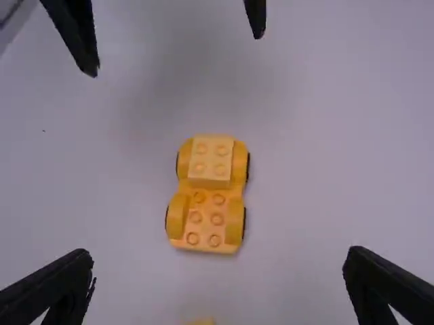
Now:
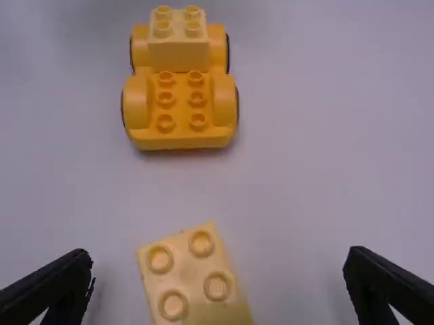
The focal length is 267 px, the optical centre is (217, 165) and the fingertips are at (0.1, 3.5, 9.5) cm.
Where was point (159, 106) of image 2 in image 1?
[190, 221]
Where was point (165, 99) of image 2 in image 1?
[194, 217]
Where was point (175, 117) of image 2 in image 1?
[200, 233]
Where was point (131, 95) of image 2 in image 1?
[173, 213]
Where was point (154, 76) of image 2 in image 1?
[191, 191]
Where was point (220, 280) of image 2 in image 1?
out of view
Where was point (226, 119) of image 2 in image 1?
[233, 240]
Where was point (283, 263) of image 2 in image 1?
out of view
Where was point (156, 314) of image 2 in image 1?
out of view
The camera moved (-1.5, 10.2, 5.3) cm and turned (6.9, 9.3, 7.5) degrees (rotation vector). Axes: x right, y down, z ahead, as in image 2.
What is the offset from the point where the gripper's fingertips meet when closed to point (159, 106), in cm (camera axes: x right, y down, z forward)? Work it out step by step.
Same point in image 1: (190, 221)
Lens distortion: small
Without the rotation = (190, 221) rotated by (-6.9, -9.3, -7.5) degrees = (154, 264)
Shift in y = 264 - 106 = 158 px
Pixels from centre = 264 - 165 = 99 px
Depth = (focal length × move down - pixels from centre × move ahead) / shift = (267 × 10.2 - 99 × 5.3) / 158 = (2723.4 - 524.7) / 158 = 2198.7 / 158 = 13.9 cm
Right of the camera = (x - centre x) × depth / focal length = (159 - 217) × 13.9 / 267 = -3.0 cm
Down from the camera = (y - centre y) × depth / focal length = (106 - 165) × 13.9 / 267 = -3.1 cm
From the fingertips = (right, down, depth) - fingertips = (-3.0, -3.1, 13.9) - (0.1, 3.5, 9.5) = (-3.1, -6.6, 4.4) cm
Would the fingertips close on that exact spot? no
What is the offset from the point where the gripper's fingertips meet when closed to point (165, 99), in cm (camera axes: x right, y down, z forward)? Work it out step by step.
Same point in image 1: (194, 217)
Lens distortion: small
Without the rotation = (194, 217) rotated by (-6.9, -9.3, -7.5) degrees = (158, 259)
Shift in y = 259 - 99 = 160 px
Pixels from centre = 259 - 165 = 94 px
Depth = (focal length × move down - pixels from centre × move ahead) / shift = (267 × 10.2 - 94 × 5.3) / 160 = (2723.4 - 498.2) / 160 = 2225.2 / 160 = 13.9 cm
Right of the camera = (x - centre x) × depth / focal length = (165 - 217) × 13.9 / 267 = -2.7 cm
Down from the camera = (y - centre y) × depth / focal length = (99 - 165) × 13.9 / 267 = -3.4 cm
From the fingertips = (right, down, depth) - fingertips = (-2.7, -3.4, 13.9) - (0.1, 3.5, 9.5) = (-2.8, -6.9, 4.4) cm
Would the fingertips close on that exact spot? no
